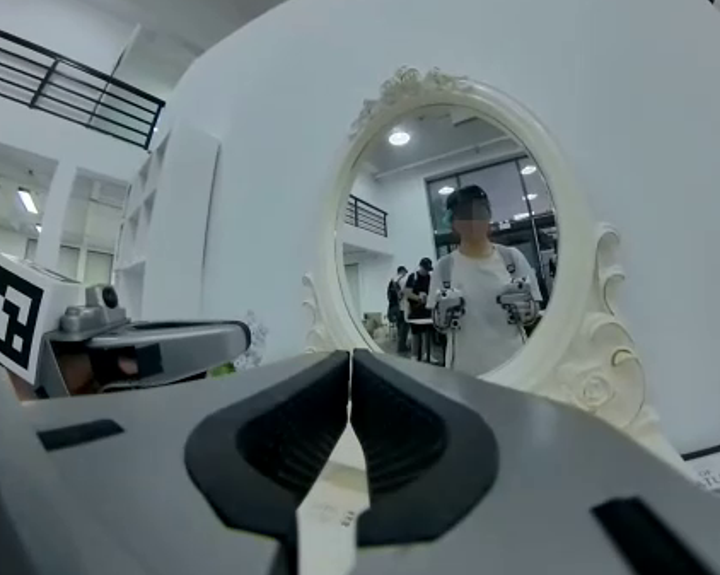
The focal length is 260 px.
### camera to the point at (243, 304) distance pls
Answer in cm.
Around 80.1 cm

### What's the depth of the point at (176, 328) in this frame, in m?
Around 0.157 m

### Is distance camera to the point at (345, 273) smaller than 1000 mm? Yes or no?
Yes

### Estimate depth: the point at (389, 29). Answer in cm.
Around 50.1 cm

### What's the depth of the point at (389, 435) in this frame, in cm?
Around 9.1 cm

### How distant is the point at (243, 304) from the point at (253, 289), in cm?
Around 7.3 cm

